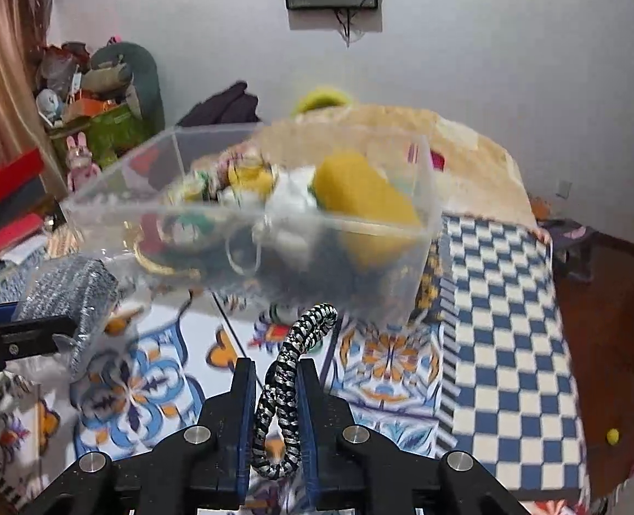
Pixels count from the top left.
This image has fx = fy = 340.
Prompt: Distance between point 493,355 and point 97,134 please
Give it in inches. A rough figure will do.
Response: 67 in.

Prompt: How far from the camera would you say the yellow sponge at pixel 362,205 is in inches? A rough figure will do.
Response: 7 in.

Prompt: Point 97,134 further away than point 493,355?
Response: Yes.

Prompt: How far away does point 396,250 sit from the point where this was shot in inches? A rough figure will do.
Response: 7 in.

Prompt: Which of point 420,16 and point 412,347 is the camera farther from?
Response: Point 420,16.

